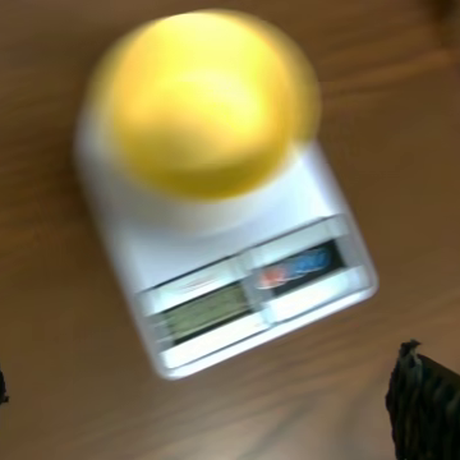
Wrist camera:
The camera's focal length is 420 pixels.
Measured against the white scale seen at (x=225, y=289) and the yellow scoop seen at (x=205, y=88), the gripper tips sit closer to the white scale.
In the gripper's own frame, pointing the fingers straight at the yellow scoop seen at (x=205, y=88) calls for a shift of 0.004 m to the right and 0.035 m up.
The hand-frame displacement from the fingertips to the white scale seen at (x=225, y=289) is 0.018 m to the right, 0.084 m down and 0.159 m forward.
